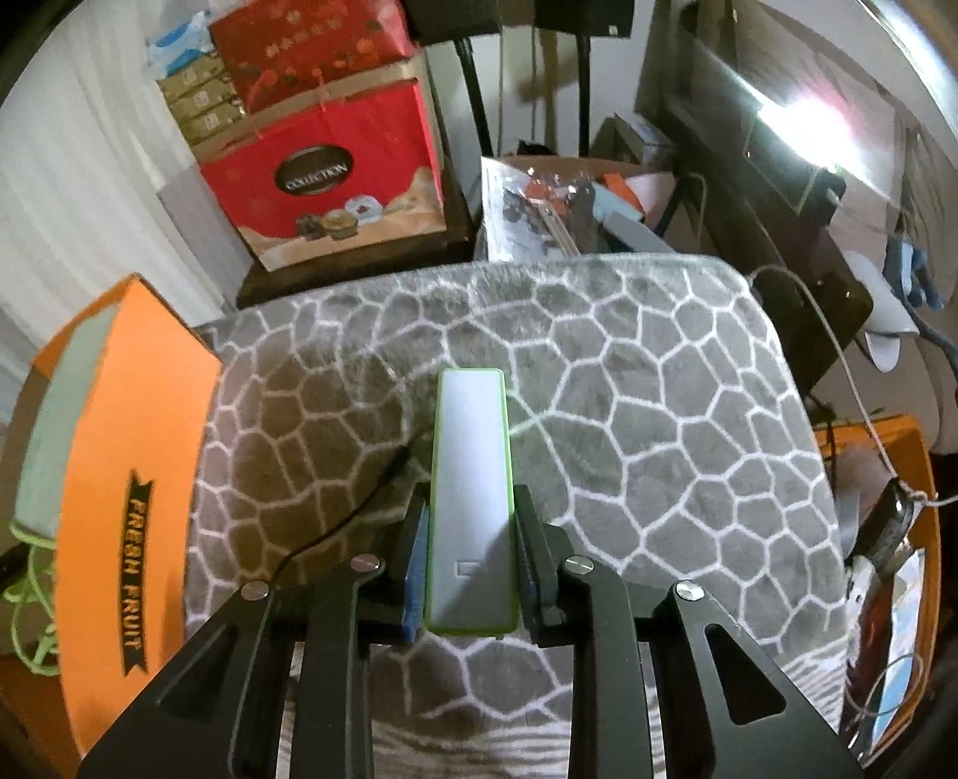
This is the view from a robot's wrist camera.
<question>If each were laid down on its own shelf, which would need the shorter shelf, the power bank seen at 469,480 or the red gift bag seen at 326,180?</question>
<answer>the power bank</answer>
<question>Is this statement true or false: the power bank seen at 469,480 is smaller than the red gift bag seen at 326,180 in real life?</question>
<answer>true</answer>
